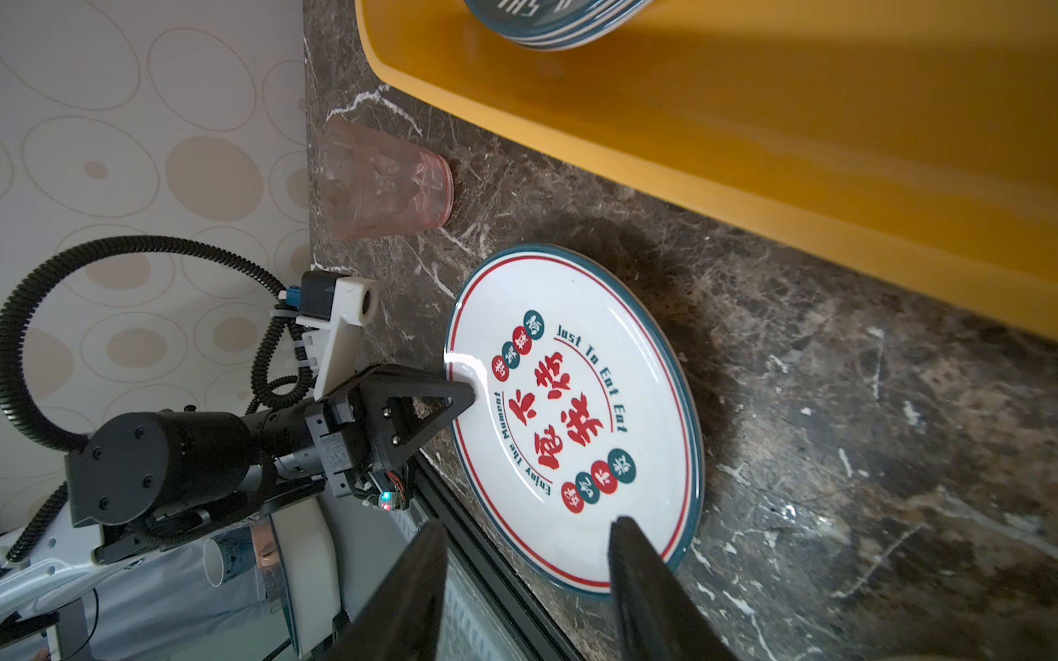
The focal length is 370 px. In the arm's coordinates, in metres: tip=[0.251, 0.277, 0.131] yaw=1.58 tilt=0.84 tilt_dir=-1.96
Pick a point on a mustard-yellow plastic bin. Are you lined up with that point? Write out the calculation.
Mustard-yellow plastic bin: pixel (854, 127)
Where the gripper would land, going straight down: (684, 422)
Offset right in the picture ≈ 0.043 m
Offset up in the picture ≈ 0.106 m
Picture right, in the arm's axes = (cos(yaw), sin(yaw)) = (cos(1.58), sin(1.58)) = (-0.009, 1.000)
Picture up, in the arm's axes = (-sin(yaw), cos(yaw)) = (-1.000, -0.009)
Move = offset right × picture right + offset up × picture up = 0.043 × (-0.009, 1.000) + 0.106 × (-1.000, -0.009) = (-0.106, 0.042) m
New position = tip + move = (0.251, 0.277) + (-0.106, 0.042) = (0.145, 0.319) m
Length of the move = √((-0.106)² + 0.042²) = 0.114 m
Lined up (within 0.02 m)? 0.114 ≥ 0.02, so no
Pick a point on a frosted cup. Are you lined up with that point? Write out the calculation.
Frosted cup: pixel (383, 180)
Where the gripper would land, going straight down: (684, 422)
Offset right in the picture ≈ -0.191 m
Offset up in the picture ≈ 0.114 m
Picture right, in the arm's axes = (cos(yaw), sin(yaw)) = (cos(1.58), sin(1.58)) = (-0.009, 1.000)
Picture up, in the arm's axes = (-sin(yaw), cos(yaw)) = (-1.000, -0.009)
Move = offset right × picture right + offset up × picture up = -0.191 × (-0.009, 1.000) + 0.114 × (-1.000, -0.009) = (-0.112, -0.192) m
New position = tip + move = (0.251, 0.277) + (-0.112, -0.192) = (0.139, 0.085) m
Length of the move = √((-0.112)² + (-0.192)²) = 0.222 m
Lined up (within 0.02 m)? 0.222 ≥ 0.02, so no
